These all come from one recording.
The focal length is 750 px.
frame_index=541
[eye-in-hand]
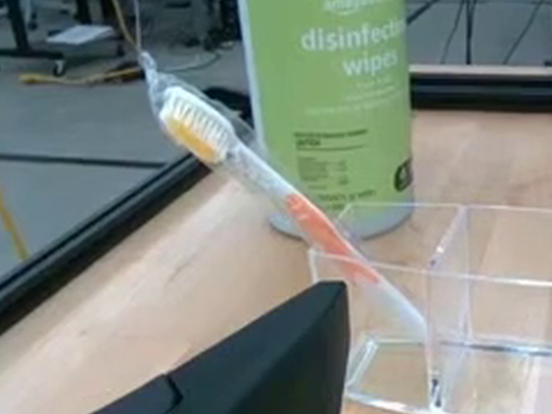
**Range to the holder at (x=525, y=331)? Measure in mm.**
398

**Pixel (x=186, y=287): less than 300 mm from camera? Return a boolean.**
false

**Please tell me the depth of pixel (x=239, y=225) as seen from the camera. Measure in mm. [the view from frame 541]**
580

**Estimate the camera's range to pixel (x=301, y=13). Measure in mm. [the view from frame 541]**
456

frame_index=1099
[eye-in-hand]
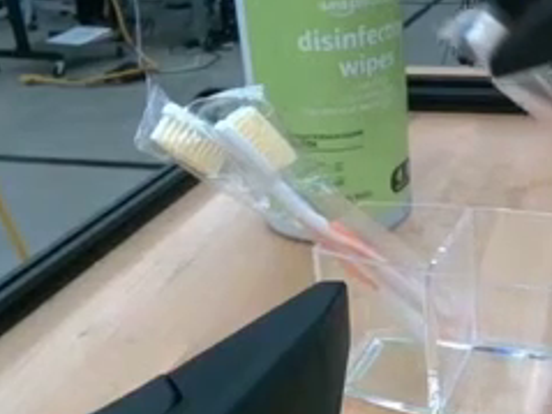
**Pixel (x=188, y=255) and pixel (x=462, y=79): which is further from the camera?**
pixel (x=462, y=79)

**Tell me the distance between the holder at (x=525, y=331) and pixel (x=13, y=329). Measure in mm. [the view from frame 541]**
302

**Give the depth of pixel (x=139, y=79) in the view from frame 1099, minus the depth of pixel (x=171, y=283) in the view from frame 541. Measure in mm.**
3451

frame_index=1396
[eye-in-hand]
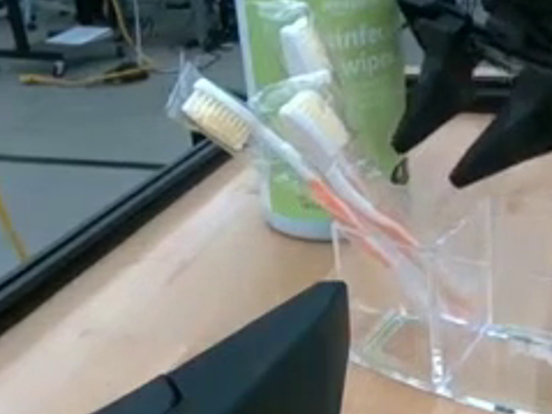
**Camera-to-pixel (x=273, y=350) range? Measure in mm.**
84

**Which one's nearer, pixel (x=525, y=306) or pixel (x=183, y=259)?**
pixel (x=525, y=306)

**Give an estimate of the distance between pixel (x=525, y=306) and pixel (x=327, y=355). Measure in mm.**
358

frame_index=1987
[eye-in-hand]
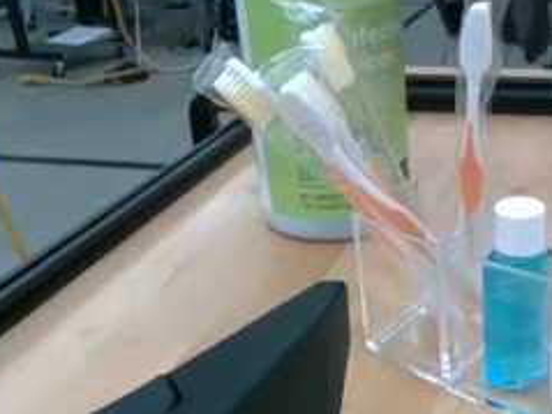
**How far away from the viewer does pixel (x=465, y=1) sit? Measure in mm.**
365

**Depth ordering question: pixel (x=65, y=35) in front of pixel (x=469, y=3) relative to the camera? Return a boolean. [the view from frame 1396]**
false

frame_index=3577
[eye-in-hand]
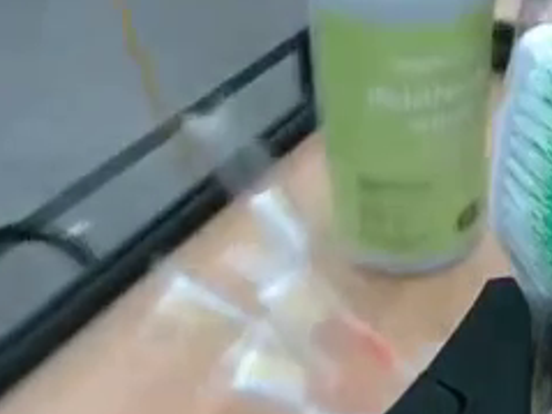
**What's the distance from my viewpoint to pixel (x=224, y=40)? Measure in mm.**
2669

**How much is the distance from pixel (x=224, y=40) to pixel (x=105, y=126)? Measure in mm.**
579

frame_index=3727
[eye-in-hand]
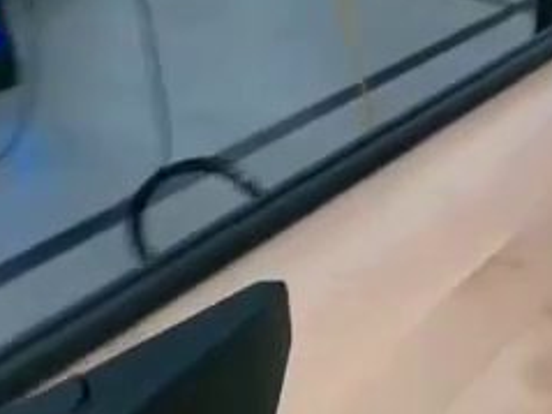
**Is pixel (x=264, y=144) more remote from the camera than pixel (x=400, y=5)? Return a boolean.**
false

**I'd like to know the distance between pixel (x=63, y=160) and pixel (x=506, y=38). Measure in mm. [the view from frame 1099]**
2846

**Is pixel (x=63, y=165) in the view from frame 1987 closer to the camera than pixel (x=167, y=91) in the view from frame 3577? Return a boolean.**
false

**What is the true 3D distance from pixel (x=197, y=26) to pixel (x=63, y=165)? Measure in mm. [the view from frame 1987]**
1917

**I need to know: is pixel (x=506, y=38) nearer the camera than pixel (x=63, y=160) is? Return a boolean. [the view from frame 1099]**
true

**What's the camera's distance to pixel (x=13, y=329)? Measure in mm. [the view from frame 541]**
494

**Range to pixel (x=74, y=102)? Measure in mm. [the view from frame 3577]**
2440

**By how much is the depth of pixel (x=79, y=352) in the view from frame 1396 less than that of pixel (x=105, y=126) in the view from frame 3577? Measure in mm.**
1852

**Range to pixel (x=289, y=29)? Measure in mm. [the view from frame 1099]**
463

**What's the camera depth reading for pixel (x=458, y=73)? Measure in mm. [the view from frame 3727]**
2410

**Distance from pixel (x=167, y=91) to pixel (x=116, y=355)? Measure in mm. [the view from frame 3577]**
2013

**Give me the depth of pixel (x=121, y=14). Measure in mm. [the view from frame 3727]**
2942

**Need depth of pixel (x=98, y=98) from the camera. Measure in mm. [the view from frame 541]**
3708

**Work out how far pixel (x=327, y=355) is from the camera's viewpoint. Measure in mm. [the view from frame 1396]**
95

